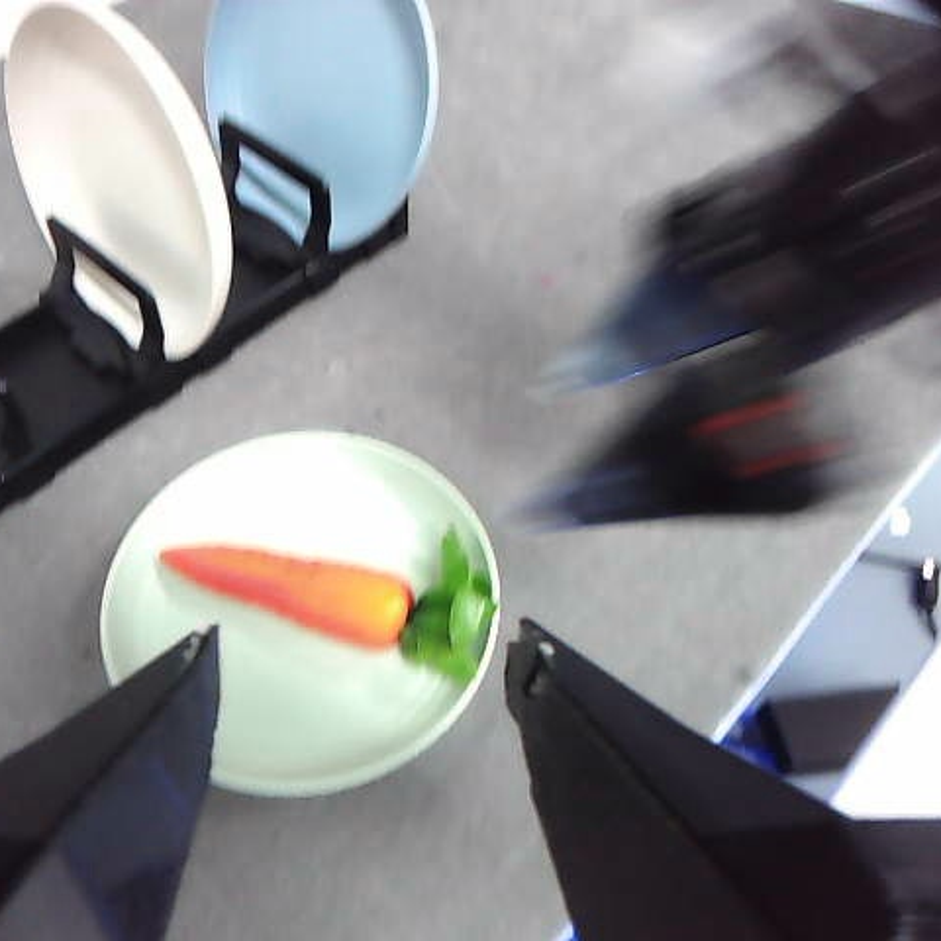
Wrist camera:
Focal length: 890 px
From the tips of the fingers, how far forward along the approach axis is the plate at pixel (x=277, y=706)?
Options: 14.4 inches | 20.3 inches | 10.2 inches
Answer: 10.2 inches
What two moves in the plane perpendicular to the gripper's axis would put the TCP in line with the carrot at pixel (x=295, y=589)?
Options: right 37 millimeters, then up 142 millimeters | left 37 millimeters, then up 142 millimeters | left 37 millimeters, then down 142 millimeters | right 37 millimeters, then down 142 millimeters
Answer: left 37 millimeters, then down 142 millimeters
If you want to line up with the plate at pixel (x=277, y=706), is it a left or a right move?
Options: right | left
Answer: left
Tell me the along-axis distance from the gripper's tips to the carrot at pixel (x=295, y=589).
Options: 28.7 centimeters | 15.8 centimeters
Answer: 28.7 centimeters
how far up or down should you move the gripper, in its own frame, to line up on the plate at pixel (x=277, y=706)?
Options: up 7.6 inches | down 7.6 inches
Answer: down 7.6 inches
